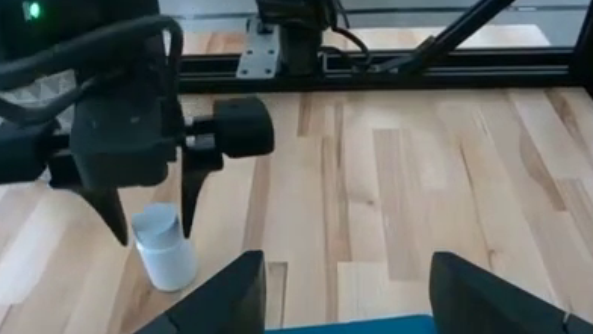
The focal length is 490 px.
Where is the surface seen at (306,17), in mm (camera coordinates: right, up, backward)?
(12, 174, -577)

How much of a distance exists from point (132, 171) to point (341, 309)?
0.208 m

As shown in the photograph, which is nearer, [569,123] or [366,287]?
[366,287]

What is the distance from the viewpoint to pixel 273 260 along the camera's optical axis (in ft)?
1.430

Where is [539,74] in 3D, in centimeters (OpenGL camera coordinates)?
(31.0, 11.8, -62.3)

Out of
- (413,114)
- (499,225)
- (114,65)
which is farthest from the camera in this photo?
(413,114)

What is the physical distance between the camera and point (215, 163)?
34.1cm

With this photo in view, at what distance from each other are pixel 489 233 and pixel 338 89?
286 millimetres

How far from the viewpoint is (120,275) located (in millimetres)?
432

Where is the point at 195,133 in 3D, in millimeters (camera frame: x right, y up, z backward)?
(-69, 23, -340)

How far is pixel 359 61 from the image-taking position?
25.56 inches

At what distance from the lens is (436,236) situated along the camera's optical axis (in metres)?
0.448

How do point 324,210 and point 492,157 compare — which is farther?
point 492,157

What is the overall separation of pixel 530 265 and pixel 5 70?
1.334 ft

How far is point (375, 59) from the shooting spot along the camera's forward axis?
0.657 metres

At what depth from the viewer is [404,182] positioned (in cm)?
50.7

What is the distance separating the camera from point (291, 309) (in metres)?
0.396

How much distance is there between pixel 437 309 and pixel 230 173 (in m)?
0.446

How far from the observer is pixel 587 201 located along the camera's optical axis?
0.471m

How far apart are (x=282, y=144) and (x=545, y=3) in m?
2.535

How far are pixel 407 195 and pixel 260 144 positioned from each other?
0.694 ft

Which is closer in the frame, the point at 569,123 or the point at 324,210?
the point at 324,210

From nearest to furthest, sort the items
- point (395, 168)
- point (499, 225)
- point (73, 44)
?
point (73, 44)
point (499, 225)
point (395, 168)
